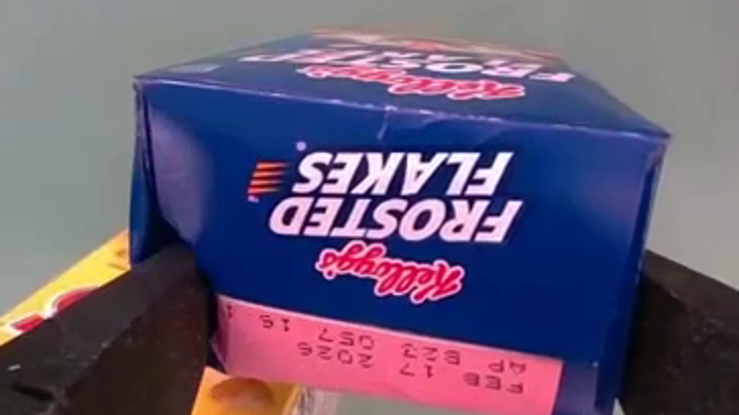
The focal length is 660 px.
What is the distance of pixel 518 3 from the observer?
0.188m

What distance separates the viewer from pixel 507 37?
19.1cm

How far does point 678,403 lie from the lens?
8.4 centimetres

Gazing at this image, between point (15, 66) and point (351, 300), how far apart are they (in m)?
0.170

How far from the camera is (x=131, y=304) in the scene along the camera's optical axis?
3.14 inches

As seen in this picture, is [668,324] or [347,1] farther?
[347,1]

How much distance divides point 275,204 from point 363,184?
0.013 metres

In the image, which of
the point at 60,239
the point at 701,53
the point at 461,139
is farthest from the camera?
the point at 60,239

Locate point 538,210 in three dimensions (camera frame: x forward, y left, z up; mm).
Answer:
(83, -21, 0)

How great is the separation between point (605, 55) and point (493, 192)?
127 mm

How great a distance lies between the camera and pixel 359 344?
9.3cm

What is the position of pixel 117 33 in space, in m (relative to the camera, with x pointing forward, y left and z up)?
(0.200, 0.078, 0.054)

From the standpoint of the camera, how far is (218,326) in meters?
0.097

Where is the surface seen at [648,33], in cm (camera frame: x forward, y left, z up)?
(18.7, -7.9, 5.0)

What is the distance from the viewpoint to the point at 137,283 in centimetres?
8.6

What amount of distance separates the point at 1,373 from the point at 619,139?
71mm

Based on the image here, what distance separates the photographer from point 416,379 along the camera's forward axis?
9.3 cm

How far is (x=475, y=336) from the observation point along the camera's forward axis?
0.089 meters

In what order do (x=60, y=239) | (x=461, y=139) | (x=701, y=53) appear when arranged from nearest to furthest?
(x=461, y=139), (x=701, y=53), (x=60, y=239)

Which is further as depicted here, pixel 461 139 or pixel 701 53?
pixel 701 53

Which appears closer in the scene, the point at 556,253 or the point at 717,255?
the point at 556,253

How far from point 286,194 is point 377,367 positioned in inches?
1.07
